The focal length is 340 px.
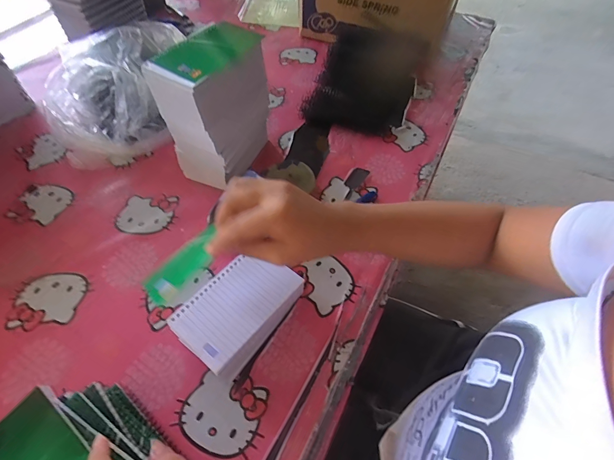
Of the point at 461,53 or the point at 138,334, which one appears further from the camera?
the point at 461,53

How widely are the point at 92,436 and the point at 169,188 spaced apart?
13.32 inches

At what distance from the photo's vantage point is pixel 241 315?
0.364 meters

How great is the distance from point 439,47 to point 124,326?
0.797m

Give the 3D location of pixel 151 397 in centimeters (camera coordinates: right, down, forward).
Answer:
(-16.1, 17.3, 35.2)

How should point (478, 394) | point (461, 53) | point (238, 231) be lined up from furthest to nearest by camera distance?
point (461, 53) > point (238, 231) > point (478, 394)

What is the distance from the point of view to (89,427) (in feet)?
0.904

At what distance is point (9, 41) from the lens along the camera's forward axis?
2.460ft

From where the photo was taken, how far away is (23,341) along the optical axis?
1.261 feet

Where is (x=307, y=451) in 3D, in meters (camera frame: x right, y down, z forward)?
(0.000, 0.212, 0.326)

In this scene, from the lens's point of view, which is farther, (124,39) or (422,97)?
(422,97)

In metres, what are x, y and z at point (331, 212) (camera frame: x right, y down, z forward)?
(0.022, -0.016, 0.313)

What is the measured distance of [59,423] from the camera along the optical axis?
268mm

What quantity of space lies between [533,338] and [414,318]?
34.0 cm

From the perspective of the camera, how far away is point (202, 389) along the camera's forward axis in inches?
14.06

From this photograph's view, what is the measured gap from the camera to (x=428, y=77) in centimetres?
68.4

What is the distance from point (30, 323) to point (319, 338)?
33.7cm

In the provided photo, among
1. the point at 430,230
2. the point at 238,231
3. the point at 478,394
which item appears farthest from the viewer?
the point at 430,230

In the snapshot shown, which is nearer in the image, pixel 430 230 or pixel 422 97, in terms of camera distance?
pixel 430 230

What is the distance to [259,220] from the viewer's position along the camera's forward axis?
10.78 inches

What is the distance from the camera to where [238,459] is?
0.321 m

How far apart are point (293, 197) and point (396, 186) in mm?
286

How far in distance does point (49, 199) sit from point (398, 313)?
55.8cm
